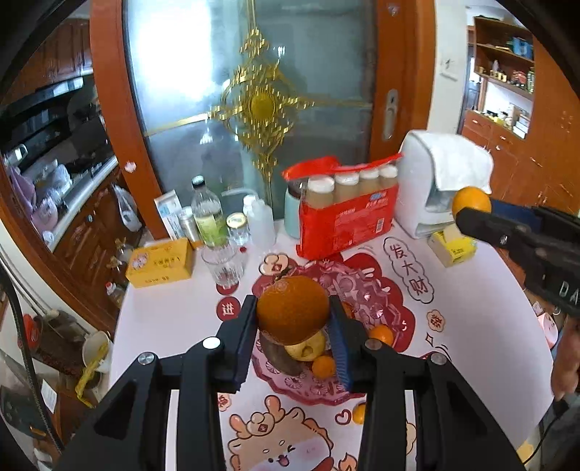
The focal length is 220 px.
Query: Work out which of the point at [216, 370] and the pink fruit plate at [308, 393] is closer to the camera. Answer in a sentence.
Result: Checking the point at [216, 370] against the pink fruit plate at [308, 393], the one with less depth is the point at [216, 370].
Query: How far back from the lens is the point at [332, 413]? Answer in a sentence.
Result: From the lens, the point at [332, 413] is about 11.6 inches away.
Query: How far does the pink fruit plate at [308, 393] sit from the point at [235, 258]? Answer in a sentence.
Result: The Euclidean distance from the point at [235, 258] to the pink fruit plate at [308, 393] measures 14.0 inches.
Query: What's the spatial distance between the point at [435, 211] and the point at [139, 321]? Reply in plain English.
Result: Straight-line distance, the point at [435, 211] to the point at [139, 321]: 30.9 inches.
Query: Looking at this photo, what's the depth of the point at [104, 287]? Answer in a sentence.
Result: The range from the camera to the point at [104, 287] is 41.2 inches.
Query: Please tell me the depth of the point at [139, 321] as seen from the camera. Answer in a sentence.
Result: The distance from the camera to the point at [139, 321] is 16.6 inches.
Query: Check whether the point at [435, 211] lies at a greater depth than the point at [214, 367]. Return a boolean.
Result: True
